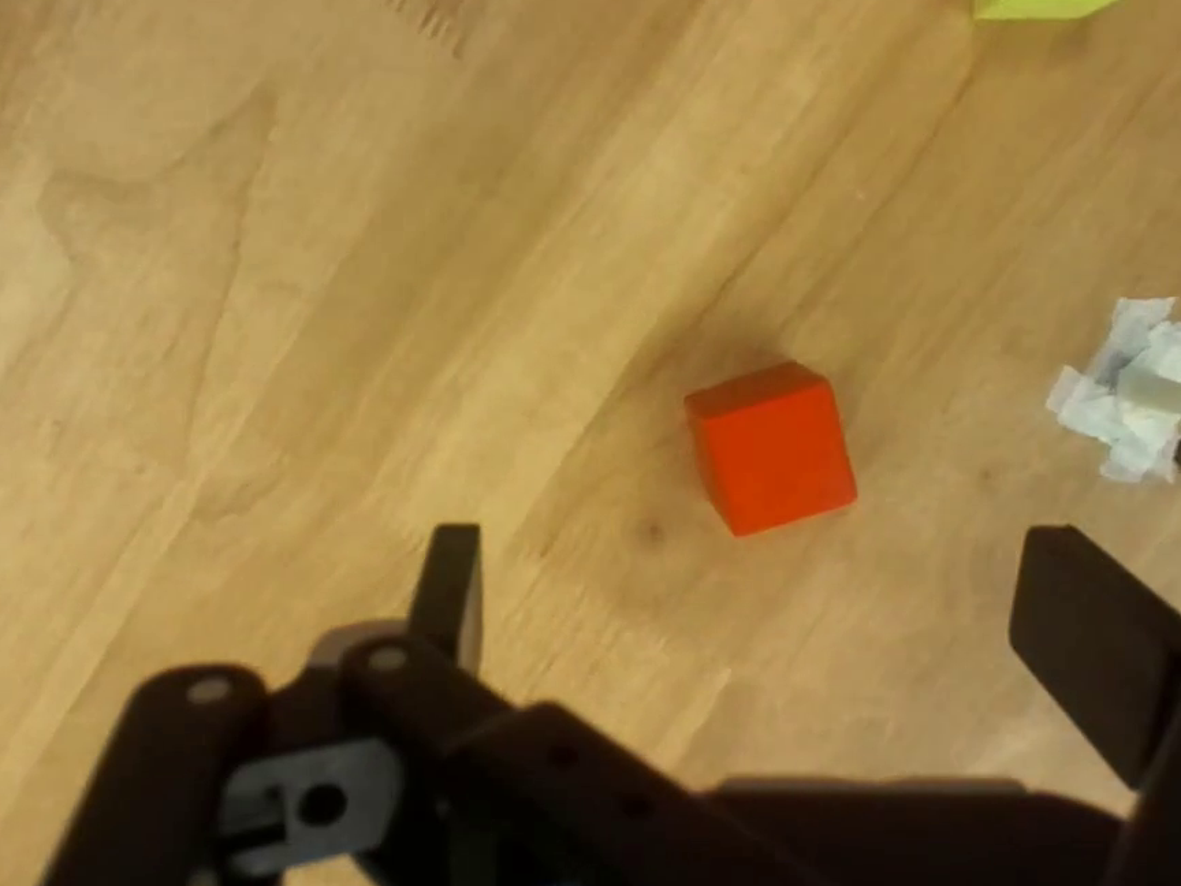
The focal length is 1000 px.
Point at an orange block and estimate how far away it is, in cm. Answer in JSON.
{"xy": [766, 427], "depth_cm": 23.9}
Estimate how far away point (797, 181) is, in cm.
25.8
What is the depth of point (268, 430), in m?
0.267
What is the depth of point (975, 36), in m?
0.252
